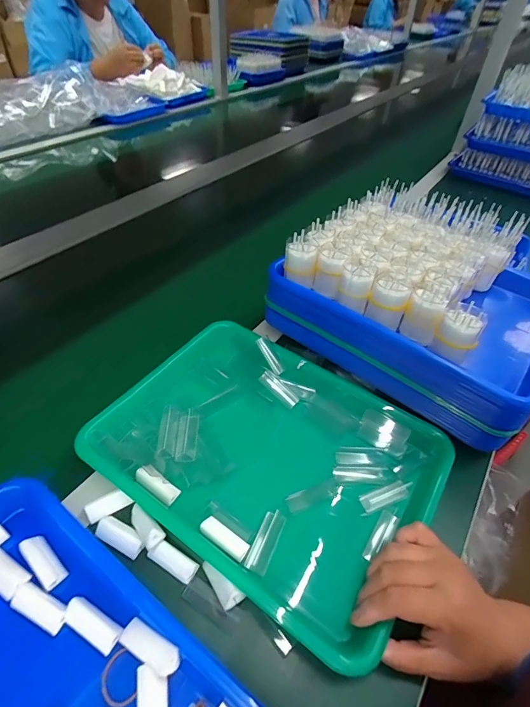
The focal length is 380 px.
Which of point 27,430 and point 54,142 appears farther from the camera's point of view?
point 54,142

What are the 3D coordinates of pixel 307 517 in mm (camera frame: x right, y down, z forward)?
(42, 161, 370)

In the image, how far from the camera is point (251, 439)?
0.418 m

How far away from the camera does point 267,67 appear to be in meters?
1.482

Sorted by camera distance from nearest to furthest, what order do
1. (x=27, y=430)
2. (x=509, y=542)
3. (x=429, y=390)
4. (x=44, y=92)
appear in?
(x=429, y=390), (x=27, y=430), (x=509, y=542), (x=44, y=92)

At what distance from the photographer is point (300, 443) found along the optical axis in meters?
0.427

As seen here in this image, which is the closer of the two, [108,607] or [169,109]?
[108,607]

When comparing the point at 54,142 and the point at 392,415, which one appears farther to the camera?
the point at 54,142

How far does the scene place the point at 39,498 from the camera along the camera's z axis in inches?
13.47

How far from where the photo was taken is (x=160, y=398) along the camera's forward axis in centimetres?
45.9

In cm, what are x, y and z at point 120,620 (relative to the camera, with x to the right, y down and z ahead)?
(-11.5, 21.2, 30.1)

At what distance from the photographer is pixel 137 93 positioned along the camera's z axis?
4.043 ft

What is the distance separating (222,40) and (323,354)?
141.2 centimetres

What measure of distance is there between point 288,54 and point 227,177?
576 millimetres

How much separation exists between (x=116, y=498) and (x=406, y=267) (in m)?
0.391

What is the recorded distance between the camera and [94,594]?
0.314 m

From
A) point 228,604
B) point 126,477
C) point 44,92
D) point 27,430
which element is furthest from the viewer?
point 44,92

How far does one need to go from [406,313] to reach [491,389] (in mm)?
115

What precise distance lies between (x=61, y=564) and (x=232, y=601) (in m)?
0.151

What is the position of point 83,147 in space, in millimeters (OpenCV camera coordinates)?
(-568, -644, 1184)

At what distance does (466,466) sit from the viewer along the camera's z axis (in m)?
0.417

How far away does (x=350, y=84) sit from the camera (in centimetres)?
233.1

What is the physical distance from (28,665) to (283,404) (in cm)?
31.0
